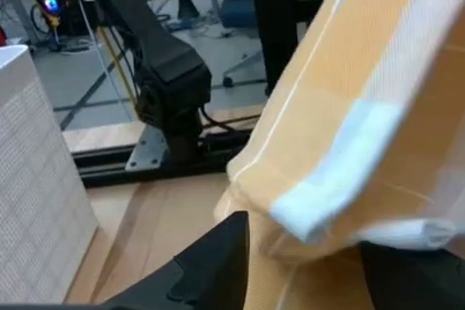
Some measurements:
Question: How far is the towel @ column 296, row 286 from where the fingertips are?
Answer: 1.7 centimeters

